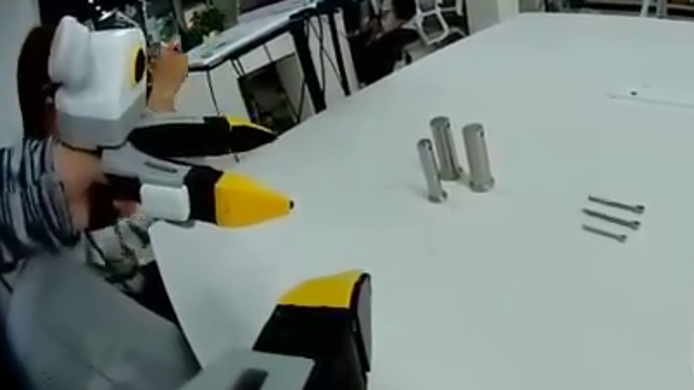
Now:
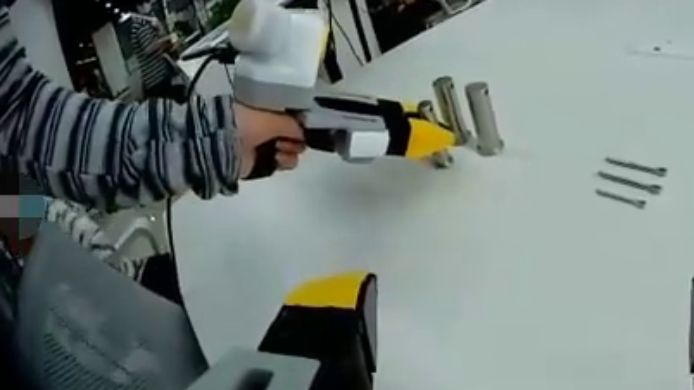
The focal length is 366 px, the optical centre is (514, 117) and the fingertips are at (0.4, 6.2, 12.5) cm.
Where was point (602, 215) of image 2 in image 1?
[586, 248]
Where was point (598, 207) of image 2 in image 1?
[583, 242]
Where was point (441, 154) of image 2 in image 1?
[435, 188]
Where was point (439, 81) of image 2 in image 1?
[436, 121]
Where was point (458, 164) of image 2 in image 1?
[451, 199]
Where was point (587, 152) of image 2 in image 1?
[572, 190]
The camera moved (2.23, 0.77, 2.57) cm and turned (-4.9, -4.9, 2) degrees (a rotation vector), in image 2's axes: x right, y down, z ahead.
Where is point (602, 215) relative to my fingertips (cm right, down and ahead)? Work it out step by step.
Same point in image 1: (586, 248)
Lens distortion: too large to triangulate
Depth by eye ~ 24.5 cm
Right of the camera ~ 6.2 cm
Down from the camera ~ 6.8 cm
From the fingertips = (right, down, depth) - fingertips = (6.2, 6.8, 24.5) - (0.4, 6.2, 12.5) = (5.8, 0.6, 12.0) cm
Is that point where the fingertips would close? no
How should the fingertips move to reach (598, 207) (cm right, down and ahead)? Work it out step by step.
Same point in image 1: (583, 242)
Lens distortion: too large to triangulate
Depth by eye ~ 25.2 cm
Right of the camera ~ 6.0 cm
Down from the camera ~ 6.5 cm
From the fingertips = (right, down, depth) - fingertips = (6.0, 6.5, 25.2) - (0.4, 6.2, 12.5) = (5.6, 0.3, 12.7) cm
Is that point where the fingertips would close? no
